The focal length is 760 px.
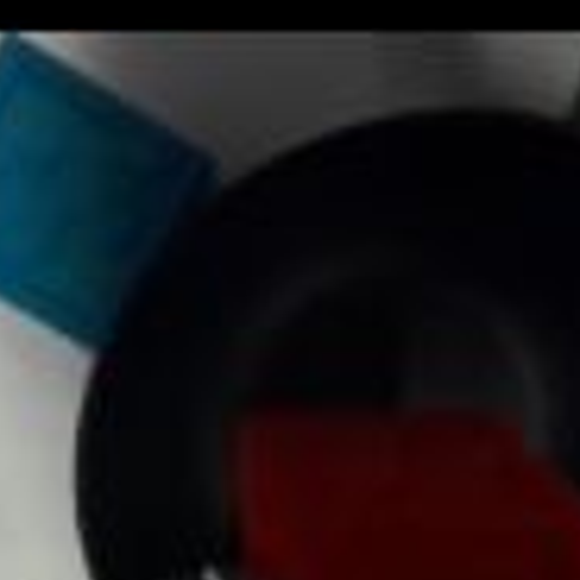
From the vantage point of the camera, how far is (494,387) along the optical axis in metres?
0.244

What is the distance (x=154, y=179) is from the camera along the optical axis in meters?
0.185

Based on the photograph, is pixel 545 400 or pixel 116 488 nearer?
pixel 116 488

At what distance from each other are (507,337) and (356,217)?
0.062 meters

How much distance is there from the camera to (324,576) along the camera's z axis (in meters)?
0.105

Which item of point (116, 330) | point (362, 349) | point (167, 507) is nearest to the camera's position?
point (116, 330)

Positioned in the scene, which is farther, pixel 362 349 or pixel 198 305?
pixel 362 349

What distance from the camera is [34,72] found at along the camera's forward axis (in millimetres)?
180

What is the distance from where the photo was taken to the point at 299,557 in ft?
0.342

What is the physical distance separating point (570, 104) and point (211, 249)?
123 mm

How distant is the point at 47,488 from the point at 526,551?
17.5cm

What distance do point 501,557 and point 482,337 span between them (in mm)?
142

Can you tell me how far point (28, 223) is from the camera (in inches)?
7.20

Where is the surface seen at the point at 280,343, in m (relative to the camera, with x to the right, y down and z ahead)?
(-0.003, 0.017, 0.236)

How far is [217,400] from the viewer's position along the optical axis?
0.231 m

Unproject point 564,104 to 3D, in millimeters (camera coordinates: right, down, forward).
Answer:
(79, -53, 246)

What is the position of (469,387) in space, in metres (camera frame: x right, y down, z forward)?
(0.056, 0.031, 0.243)

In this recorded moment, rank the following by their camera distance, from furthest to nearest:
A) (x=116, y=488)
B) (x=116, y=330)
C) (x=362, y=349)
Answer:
(x=362, y=349) > (x=116, y=488) > (x=116, y=330)

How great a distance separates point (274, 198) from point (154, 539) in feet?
0.318

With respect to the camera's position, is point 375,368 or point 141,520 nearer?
point 141,520

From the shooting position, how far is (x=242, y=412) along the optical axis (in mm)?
235

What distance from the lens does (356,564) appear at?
10.5cm

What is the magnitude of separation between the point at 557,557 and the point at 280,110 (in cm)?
16.5
